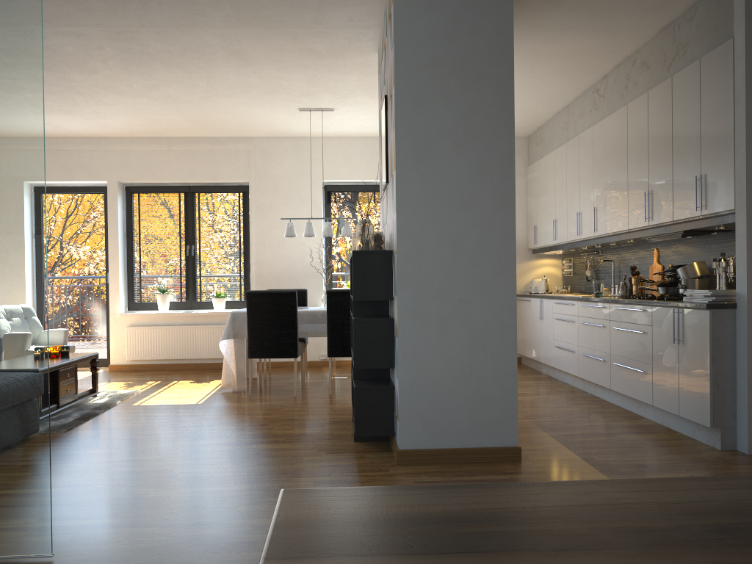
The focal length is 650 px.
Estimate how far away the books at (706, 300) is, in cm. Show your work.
Edges: (682, 300), (736, 300)
True size: about 32.9 cm
Size in pixels = 736 - 682 = 54 px
Distance = focal length * true size / size in pixels = 650 * 32.9 / 54 = 396.0 cm
